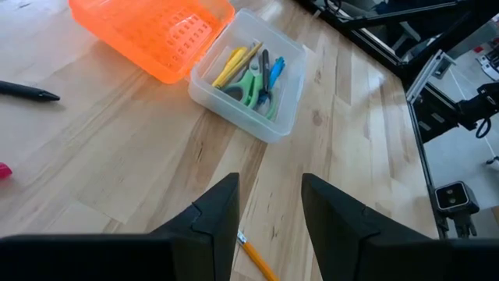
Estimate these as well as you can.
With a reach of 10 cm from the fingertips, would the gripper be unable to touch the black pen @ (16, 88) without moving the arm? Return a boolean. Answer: true
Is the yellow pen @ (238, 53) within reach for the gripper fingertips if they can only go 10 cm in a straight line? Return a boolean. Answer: false
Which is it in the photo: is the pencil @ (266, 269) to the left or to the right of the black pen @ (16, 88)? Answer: right
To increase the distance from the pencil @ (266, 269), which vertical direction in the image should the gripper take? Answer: up
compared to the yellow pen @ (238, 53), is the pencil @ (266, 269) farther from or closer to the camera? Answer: closer
